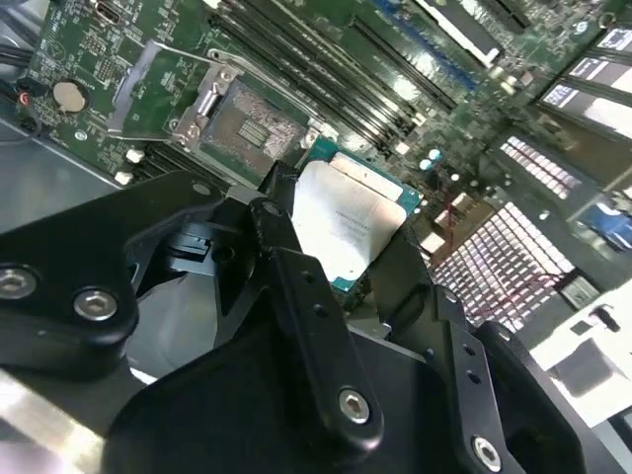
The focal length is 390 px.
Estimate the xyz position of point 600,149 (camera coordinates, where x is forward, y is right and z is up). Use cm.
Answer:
(19.9, 14.8, 4.4)

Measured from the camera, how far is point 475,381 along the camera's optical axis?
0.09 m

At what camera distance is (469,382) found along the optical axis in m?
0.08

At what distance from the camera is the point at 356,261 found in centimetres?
15.8

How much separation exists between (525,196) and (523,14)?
0.372 feet

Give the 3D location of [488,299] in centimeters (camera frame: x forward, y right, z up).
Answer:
(23.3, 10.4, -3.9)

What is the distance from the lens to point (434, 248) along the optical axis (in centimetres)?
29.9

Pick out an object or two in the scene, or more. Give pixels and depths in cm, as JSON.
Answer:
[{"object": "cpu", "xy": [346, 222], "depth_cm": 15.0}]

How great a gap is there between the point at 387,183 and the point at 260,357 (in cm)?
9.0

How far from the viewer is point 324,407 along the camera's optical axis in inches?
2.40

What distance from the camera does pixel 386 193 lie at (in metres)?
0.14

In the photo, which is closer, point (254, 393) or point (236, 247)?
point (254, 393)

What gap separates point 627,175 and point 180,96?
0.862 feet

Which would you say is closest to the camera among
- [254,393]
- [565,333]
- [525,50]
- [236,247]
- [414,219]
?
[254,393]

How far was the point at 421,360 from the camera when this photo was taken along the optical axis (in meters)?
0.09

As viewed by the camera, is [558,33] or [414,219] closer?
[558,33]

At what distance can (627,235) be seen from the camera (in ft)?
0.57

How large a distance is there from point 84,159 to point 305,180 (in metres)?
0.23
